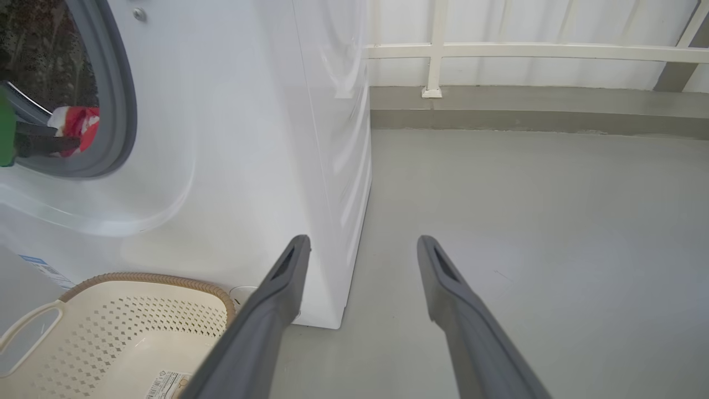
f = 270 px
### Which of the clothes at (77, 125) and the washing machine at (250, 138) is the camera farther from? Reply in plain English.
It's the clothes.

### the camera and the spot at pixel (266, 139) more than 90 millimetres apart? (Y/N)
Y

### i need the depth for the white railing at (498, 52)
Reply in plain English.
Estimated at 921 millimetres.

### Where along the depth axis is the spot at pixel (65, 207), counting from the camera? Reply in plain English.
Depth: 356 millimetres.

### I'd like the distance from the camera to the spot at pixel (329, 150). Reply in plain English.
The camera is 311 millimetres from the spot at pixel (329, 150).

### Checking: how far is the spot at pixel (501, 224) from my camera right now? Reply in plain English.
Estimated at 625 millimetres.

